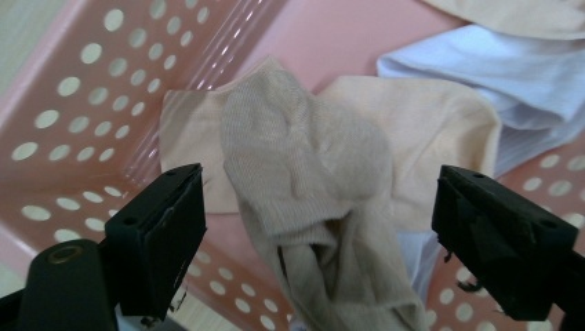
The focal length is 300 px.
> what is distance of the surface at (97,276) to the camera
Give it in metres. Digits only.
0.055
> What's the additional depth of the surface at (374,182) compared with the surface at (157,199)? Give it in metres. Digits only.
0.066
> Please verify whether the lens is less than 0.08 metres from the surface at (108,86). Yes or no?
no
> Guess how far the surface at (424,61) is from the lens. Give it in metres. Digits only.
0.160
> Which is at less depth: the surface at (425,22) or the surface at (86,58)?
surface at (86,58)
